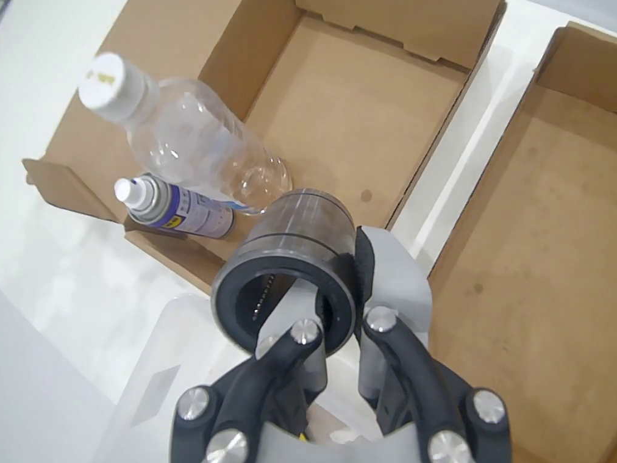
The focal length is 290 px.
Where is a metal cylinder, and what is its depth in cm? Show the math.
Location: (297, 238)
Opposite edges: (221, 269), (357, 273)
Span in pixels = √((357 − 221)² + (273 − 269)²) = 136 px
Actual span ≈ 4.9 cm
Depth = focal length × actual span / span in pixels = 290 × 4.9 / 136 = 10.4 cm
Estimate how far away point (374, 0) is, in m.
0.256
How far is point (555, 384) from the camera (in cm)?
24.0
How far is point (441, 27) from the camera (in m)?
0.245
